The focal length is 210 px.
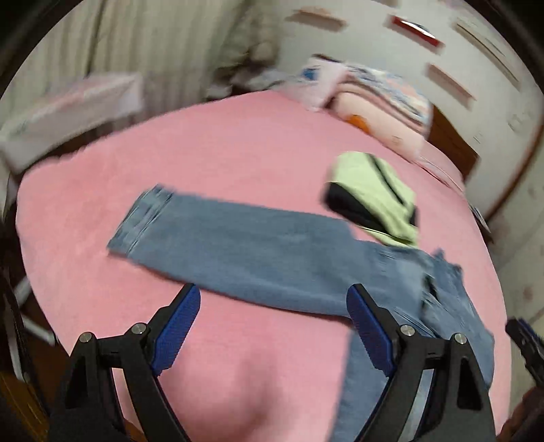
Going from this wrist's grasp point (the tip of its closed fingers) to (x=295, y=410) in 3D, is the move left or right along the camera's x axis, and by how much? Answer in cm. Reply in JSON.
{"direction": "right", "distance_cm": 2.9}

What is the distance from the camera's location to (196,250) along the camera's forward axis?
0.946ft

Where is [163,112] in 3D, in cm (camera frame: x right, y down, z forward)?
(-86.6, -96.0, 133.1)

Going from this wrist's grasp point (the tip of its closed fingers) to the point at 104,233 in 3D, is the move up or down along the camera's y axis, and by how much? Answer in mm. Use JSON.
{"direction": "up", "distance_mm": 30}

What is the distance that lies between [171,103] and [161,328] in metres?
1.831

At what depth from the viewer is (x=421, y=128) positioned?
933 millimetres

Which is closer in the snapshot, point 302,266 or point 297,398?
point 297,398

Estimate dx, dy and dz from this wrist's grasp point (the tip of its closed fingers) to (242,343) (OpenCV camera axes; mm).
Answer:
(-34, 99, 94)

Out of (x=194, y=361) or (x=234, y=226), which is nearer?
(x=194, y=361)

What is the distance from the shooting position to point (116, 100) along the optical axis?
562mm

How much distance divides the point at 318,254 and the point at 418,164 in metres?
1.403

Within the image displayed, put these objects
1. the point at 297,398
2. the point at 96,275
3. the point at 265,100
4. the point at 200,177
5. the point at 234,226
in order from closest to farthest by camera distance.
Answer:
the point at 297,398 < the point at 96,275 < the point at 234,226 < the point at 200,177 < the point at 265,100

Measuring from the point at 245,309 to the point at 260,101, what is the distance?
1.026 meters

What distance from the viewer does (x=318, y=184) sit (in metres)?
0.523

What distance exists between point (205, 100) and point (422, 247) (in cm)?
191.4

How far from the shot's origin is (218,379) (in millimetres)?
186

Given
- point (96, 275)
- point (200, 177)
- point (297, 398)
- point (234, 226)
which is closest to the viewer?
point (297, 398)

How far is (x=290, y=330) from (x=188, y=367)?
0.137 m

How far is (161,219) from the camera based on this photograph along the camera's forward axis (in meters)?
0.306

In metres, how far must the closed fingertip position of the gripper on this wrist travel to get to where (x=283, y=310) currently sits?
0.157

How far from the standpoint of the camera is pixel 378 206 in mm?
453

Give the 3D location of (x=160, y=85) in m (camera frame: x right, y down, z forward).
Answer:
(-0.842, -1.106, 1.142)

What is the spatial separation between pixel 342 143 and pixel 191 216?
74.9cm

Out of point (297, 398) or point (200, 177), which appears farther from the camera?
point (200, 177)

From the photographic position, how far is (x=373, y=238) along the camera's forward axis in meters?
0.439

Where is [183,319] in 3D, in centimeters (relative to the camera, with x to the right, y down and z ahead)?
(-4.1, 4.1, 8.6)

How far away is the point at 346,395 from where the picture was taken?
0.191m
